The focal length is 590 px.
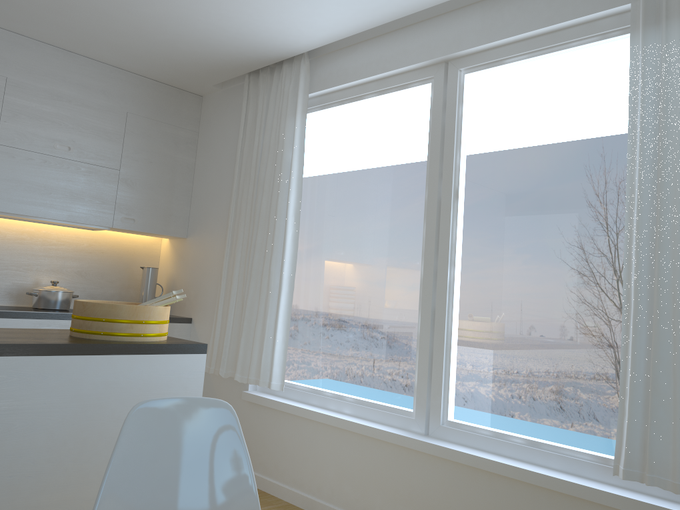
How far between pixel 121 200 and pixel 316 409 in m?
2.08

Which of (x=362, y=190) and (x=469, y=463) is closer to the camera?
(x=469, y=463)

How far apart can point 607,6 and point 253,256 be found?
2.42 metres

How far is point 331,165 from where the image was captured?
367cm

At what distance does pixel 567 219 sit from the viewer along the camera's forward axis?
257cm

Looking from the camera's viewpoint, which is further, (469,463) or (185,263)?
(185,263)

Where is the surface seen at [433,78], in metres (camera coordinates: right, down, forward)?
(0.51, -0.96, 3.15)

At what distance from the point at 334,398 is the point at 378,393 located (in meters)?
0.32

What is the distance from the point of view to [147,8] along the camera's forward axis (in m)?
3.23

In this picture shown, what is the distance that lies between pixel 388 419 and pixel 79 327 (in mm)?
1601

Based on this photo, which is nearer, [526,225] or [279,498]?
[526,225]

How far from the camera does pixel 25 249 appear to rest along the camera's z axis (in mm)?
4137

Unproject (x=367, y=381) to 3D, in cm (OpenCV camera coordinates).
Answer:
(15, 69, 328)

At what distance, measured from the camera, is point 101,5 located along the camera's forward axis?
10.6ft

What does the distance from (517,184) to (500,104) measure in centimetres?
42

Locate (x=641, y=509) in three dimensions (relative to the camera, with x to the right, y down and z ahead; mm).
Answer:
(1063, 895, 2144)

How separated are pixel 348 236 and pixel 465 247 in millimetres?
817

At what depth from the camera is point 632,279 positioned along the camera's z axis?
223 cm

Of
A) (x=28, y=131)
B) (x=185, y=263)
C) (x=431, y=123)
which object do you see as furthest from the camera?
(x=185, y=263)

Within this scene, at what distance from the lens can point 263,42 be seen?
3.57m

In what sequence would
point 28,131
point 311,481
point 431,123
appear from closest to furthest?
point 431,123, point 311,481, point 28,131

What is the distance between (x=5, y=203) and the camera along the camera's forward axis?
369cm

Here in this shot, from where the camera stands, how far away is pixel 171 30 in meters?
3.50
